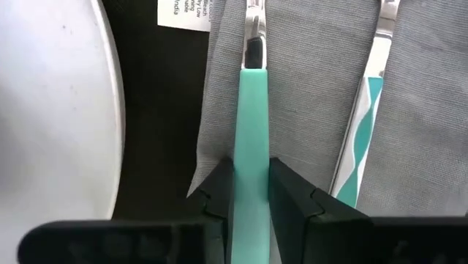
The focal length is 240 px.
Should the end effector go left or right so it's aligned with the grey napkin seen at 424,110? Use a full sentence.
Relative to the gripper, the grey napkin seen at 424,110 is on the right.
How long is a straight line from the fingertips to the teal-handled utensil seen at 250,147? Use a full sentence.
From the fingertips, the distance to the teal-handled utensil seen at 250,147 comes to 1.9 cm.
